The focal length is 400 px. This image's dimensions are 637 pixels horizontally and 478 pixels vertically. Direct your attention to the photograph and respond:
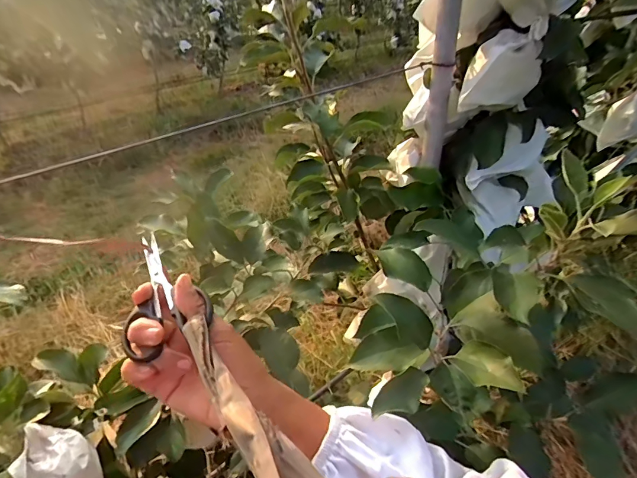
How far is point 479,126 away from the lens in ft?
1.816

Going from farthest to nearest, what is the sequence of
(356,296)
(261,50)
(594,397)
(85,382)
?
(356,296), (261,50), (594,397), (85,382)

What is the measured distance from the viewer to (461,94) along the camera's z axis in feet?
1.611

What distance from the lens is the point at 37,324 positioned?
1.791m

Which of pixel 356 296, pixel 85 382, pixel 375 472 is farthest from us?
pixel 356 296

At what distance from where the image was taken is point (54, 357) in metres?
0.416

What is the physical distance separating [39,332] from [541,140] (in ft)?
6.429

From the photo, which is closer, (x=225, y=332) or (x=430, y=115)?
(x=225, y=332)

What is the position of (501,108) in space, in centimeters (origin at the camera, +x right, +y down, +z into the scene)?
(24.2, -17.2, 52.8)

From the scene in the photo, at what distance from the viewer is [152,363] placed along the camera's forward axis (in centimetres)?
31.3

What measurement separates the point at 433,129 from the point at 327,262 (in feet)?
0.877

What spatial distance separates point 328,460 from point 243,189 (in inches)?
88.67

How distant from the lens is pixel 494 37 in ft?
1.642

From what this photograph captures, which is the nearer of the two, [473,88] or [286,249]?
[473,88]

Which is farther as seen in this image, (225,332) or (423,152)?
(423,152)

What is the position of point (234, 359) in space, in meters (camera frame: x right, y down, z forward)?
(-0.066, 0.093, 0.311)

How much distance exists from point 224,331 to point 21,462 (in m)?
0.203

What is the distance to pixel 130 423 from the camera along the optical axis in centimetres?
40.7

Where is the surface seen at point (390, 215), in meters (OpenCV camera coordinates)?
(0.127, -0.041, 0.708)

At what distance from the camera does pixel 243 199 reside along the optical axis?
97.05 inches

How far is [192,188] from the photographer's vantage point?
1.780 feet

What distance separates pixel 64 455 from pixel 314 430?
0.733 feet

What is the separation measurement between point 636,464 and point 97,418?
5.247 ft
